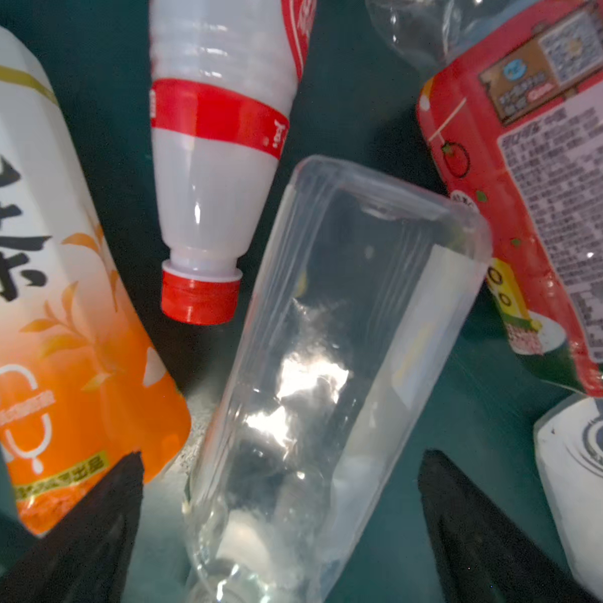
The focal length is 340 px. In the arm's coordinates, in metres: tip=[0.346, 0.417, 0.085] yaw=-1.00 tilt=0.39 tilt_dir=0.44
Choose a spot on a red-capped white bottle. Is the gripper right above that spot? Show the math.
Red-capped white bottle: pixel (213, 172)
Where the gripper would land: (271, 456)
Gap right in the picture: about -0.018 m
Gap up in the picture: about 0.082 m
Picture right, in the arm's axes = (cos(yaw), sin(yaw)) = (cos(-1.00), sin(-1.00)) = (0.540, -0.841)
Picture up, in the arm's axes = (-sin(yaw), cos(yaw)) = (0.841, 0.540)
Move = gap right * picture right + gap up * picture up = -0.018 * (0.540, -0.841) + 0.082 * (0.841, 0.540) = (0.059, 0.059) m
New position = tip + move = (0.346, 0.417) + (0.059, 0.059) = (0.405, 0.476) m
Length of the move = sqrt(0.059^2 + 0.059^2) = 0.083 m
Lined up (within 0.02 m)? 0.083 >= 0.02, so no
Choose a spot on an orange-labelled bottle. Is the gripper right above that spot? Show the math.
Orange-labelled bottle: pixel (0, 250)
Where the gripper would land: (271, 456)
Gap right in the picture: about -0.081 m
Gap up in the picture: about 0.058 m
Picture right, in the arm's axes = (cos(yaw), sin(yaw)) = (cos(-1.00), sin(-1.00)) = (0.540, -0.841)
Picture up, in the arm's axes = (-sin(yaw), cos(yaw)) = (0.841, 0.540)
Move = gap right * picture right + gap up * picture up = -0.081 * (0.540, -0.841) + 0.058 * (0.841, 0.540) = (0.005, 0.099) m
New position = tip + move = (0.346, 0.417) + (0.005, 0.099) = (0.351, 0.516) m
Length of the move = sqrt(0.005^2 + 0.099^2) = 0.099 m
Lined up (within 0.02 m)? 0.099 >= 0.02, so no
